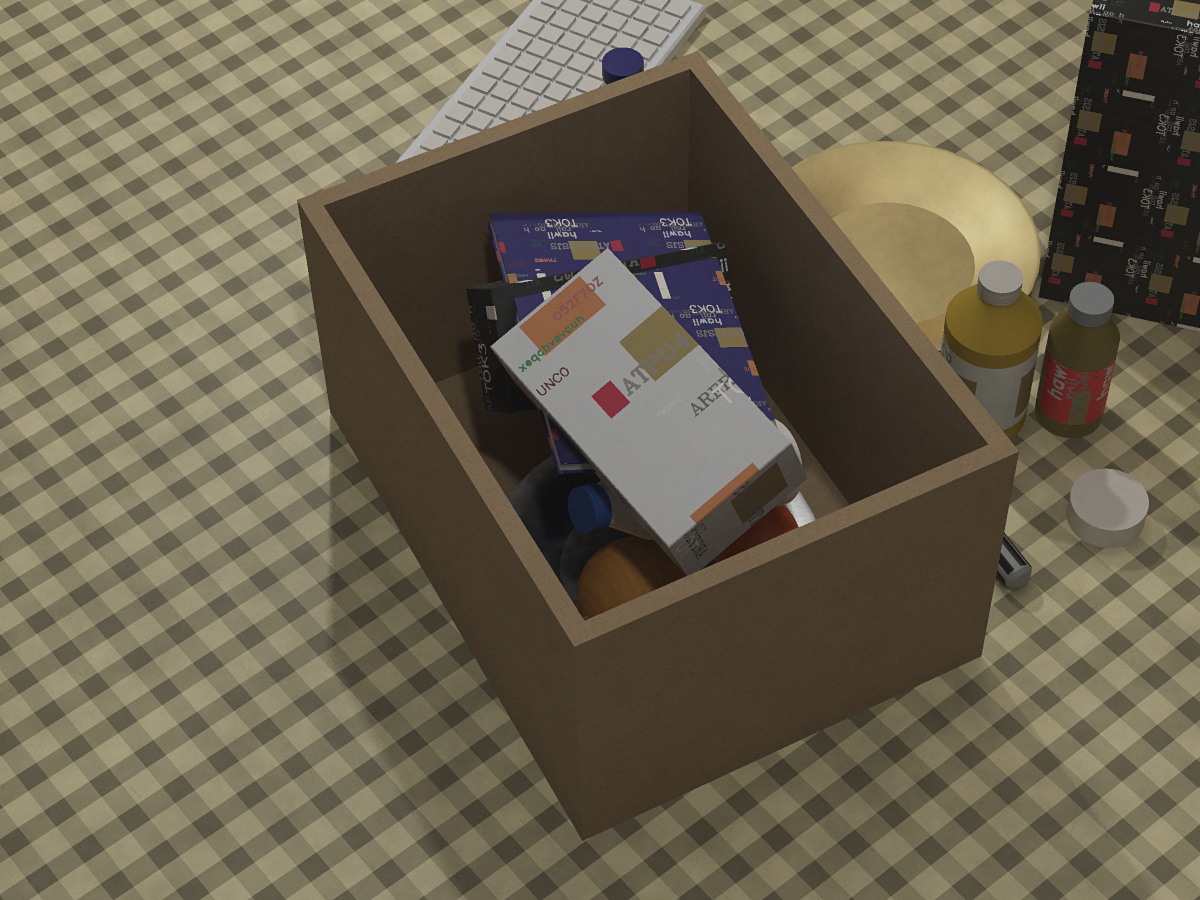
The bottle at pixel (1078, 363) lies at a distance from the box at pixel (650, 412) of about 0.36 m.
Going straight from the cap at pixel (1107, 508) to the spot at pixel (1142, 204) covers 0.22 m.
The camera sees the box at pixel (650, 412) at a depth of 1.53 m.
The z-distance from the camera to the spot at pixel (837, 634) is 1.57 m.
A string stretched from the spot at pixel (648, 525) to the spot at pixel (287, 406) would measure 0.42 m.
